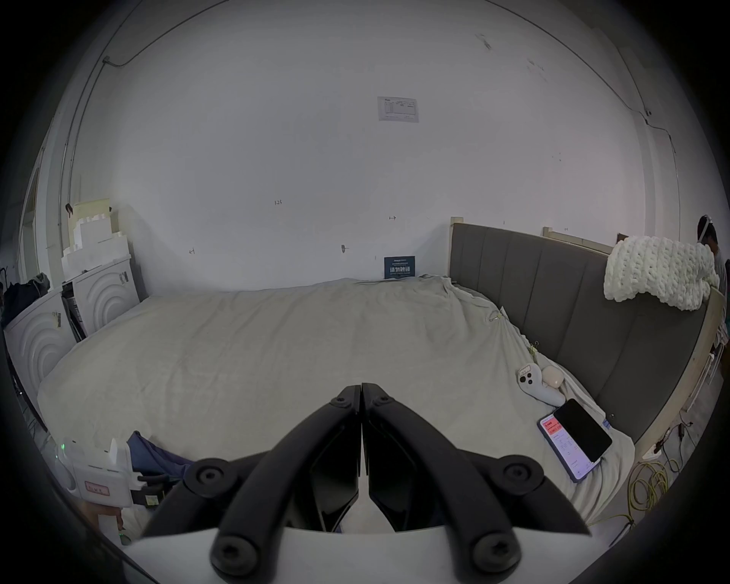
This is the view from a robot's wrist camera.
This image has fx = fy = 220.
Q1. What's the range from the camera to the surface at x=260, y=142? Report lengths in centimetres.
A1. 91

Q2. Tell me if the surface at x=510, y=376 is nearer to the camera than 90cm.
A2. Yes.

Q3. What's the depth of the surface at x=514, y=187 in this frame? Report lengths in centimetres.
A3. 109

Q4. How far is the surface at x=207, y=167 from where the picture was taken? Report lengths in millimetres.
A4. 913

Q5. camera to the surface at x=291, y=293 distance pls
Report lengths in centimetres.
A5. 104

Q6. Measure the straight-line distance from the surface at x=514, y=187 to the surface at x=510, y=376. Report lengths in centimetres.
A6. 129

